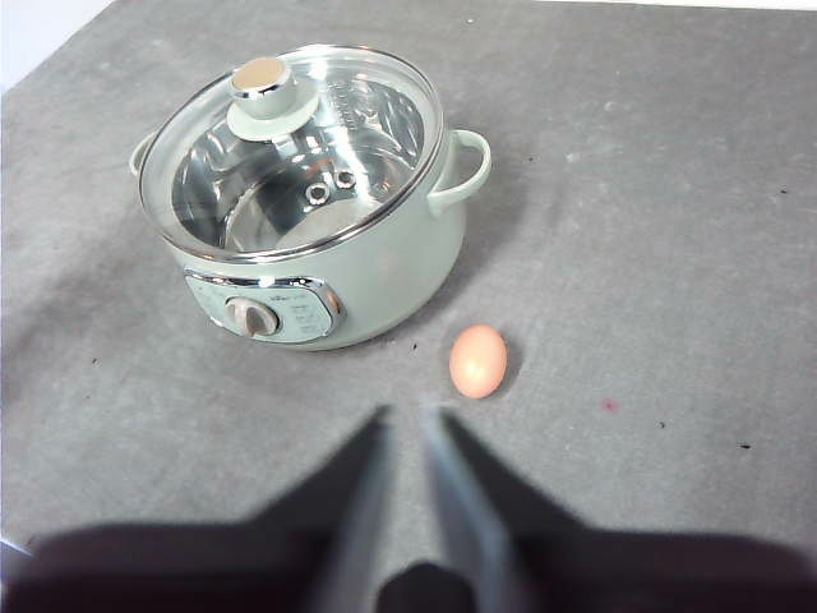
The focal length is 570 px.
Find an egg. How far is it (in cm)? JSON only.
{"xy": [478, 363], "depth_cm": 41.8}
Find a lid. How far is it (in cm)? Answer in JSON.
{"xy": [299, 147], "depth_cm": 51.4}
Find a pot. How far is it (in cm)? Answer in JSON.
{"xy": [301, 192], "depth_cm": 53.7}
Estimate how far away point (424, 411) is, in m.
0.443
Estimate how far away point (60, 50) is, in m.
0.879
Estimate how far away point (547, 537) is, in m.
0.062
